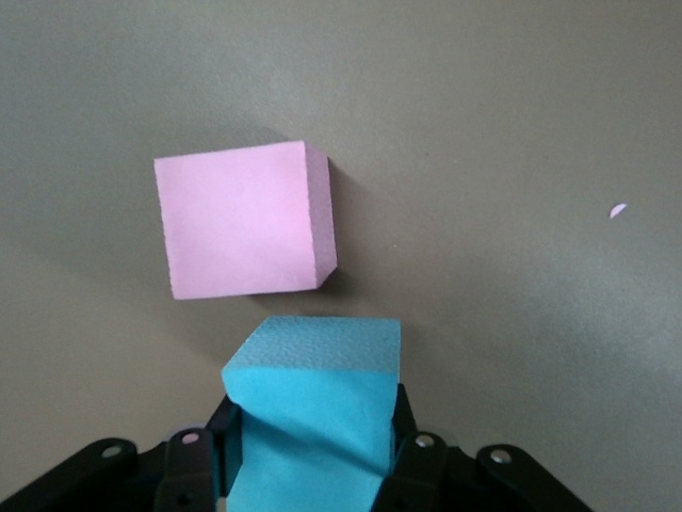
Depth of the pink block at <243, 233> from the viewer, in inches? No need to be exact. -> Approximately 7 inches.
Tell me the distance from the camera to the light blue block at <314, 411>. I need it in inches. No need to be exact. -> Approximately 5 inches.
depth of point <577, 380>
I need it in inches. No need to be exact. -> Approximately 9 inches.
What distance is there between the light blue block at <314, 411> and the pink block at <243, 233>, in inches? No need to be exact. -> Approximately 3 inches.
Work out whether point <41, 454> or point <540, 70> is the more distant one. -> Point <41, 454>.
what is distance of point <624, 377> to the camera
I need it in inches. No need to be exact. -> Approximately 9 inches.
